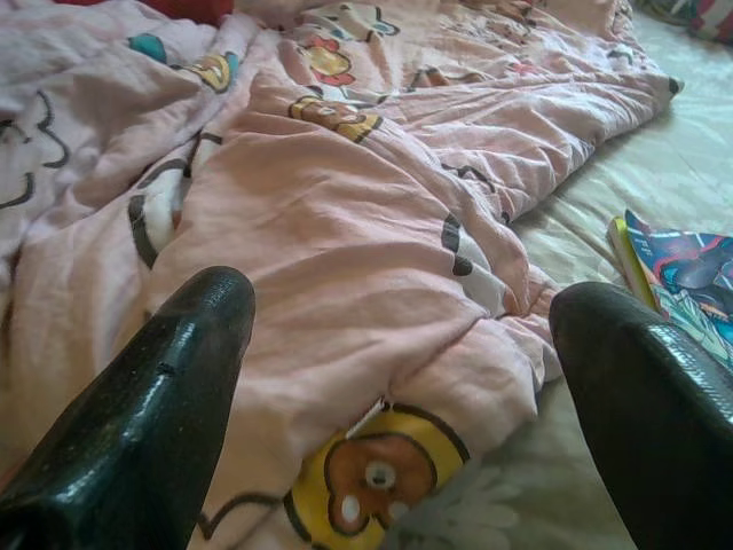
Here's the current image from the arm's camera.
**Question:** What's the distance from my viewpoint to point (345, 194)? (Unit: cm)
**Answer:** Around 26.8 cm.

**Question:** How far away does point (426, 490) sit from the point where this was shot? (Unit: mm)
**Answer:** 197 mm, roughly.

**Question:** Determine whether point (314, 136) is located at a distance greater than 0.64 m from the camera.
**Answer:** No

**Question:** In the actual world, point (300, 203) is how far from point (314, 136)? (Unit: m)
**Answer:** 0.056 m

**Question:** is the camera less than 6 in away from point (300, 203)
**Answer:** No

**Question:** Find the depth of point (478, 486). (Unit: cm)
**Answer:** It's roughly 24.9 cm from the lens.

